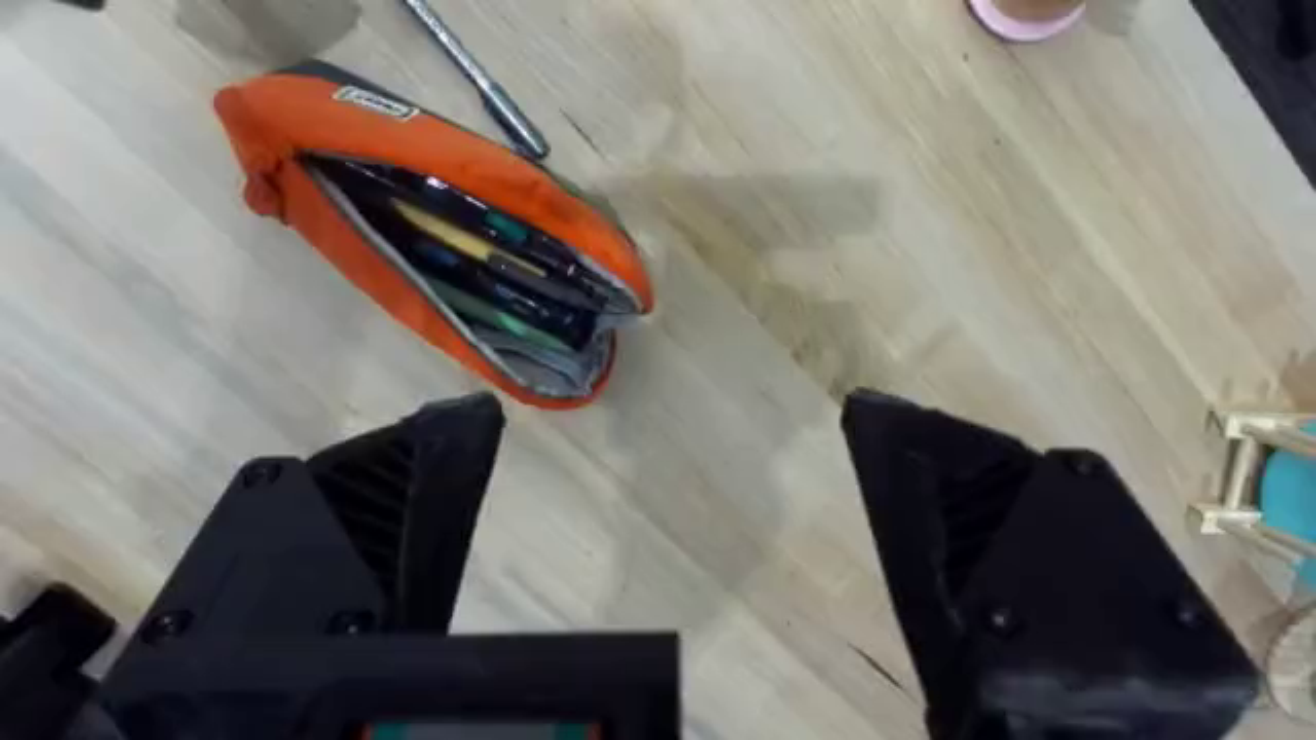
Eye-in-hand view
Question: Planning a pinch grasp: is the bag at x=496, y=260 narrower than the 0.07 m finger gap? Return a boolean.
Answer: false

